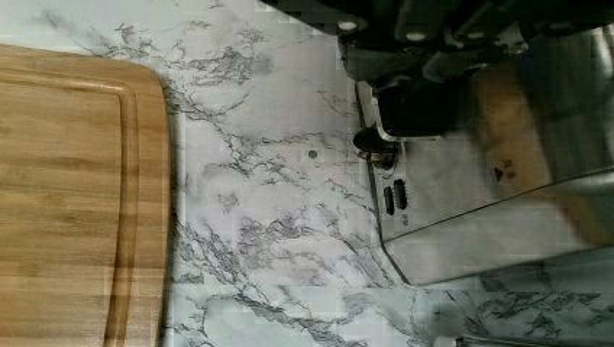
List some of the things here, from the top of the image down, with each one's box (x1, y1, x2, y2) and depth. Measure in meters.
metallic silver object: [375, 26, 614, 285], 0.157 m
wooden cutting board: [0, 46, 169, 347], 0.251 m

